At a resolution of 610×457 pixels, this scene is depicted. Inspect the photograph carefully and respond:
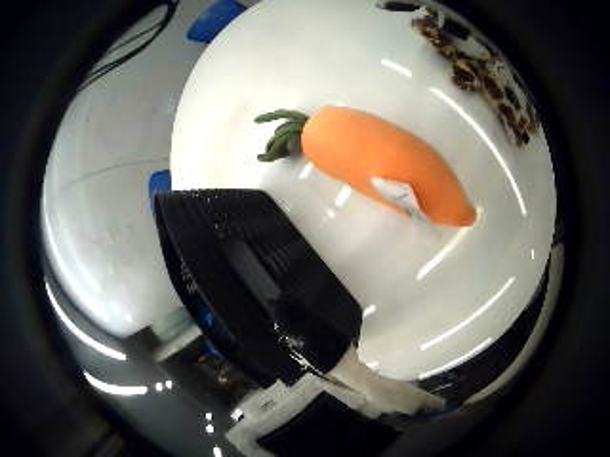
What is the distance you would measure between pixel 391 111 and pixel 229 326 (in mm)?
218

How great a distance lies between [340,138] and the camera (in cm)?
8.6

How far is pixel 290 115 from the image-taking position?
4.79 inches

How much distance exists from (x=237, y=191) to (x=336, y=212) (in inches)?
4.68

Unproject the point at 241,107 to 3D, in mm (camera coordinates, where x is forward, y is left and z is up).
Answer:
(192, 105, 202)

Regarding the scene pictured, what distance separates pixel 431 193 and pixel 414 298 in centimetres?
14.0

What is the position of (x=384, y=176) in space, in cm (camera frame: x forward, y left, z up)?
(7.7, -4.9, 2.9)

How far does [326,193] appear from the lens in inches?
6.35

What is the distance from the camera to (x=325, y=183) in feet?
0.52

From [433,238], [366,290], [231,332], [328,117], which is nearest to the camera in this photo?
[231,332]

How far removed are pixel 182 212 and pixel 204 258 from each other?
43 millimetres

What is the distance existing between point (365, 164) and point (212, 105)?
1.210ft

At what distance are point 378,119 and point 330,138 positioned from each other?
3.9 centimetres

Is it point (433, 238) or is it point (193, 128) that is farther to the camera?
point (193, 128)

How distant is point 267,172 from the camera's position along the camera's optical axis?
19.7cm

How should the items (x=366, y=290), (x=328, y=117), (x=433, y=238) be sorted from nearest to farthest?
(x=328, y=117)
(x=433, y=238)
(x=366, y=290)

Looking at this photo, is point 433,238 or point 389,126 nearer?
point 389,126

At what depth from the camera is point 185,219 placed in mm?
92

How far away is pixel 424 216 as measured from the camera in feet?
0.23

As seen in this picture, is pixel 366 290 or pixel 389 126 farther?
pixel 366 290

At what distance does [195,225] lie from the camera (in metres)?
0.10

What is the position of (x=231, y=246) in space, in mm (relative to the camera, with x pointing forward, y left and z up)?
(108, 56, -18)

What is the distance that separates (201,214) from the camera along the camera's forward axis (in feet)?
0.34
